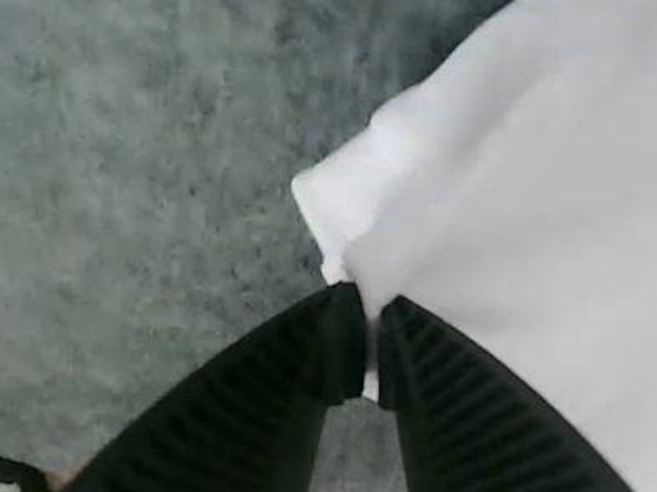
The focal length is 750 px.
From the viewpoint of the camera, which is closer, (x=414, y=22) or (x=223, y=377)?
(x=223, y=377)

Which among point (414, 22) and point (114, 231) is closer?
point (414, 22)

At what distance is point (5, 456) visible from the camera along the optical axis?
27.2 centimetres

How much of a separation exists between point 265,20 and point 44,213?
0.276 ft

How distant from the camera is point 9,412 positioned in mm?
257

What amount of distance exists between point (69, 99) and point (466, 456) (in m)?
0.13

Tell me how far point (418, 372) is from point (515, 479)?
0.086ft

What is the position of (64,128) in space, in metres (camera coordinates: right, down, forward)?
(-0.063, -0.029, 0.188)

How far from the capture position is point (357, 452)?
23.7 cm

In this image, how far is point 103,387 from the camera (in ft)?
0.79

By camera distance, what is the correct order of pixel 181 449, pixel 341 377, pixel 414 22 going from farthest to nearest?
pixel 414 22, pixel 341 377, pixel 181 449

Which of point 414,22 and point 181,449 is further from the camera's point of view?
point 414,22

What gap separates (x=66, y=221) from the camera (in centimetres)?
20.6

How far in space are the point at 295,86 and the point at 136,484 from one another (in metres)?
0.10

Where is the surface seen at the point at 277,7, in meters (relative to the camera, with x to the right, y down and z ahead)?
(-0.011, -0.050, 0.159)

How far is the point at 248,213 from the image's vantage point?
19.2cm

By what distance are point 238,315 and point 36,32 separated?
0.286 feet

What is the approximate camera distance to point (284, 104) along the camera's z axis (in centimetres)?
17.2

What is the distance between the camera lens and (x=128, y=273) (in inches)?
8.35

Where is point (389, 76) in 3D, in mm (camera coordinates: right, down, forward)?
(13, -37, 162)

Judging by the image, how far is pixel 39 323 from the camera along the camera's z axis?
23.1 centimetres

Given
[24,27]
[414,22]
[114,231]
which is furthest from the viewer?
[114,231]

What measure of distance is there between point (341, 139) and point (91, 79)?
0.192 feet
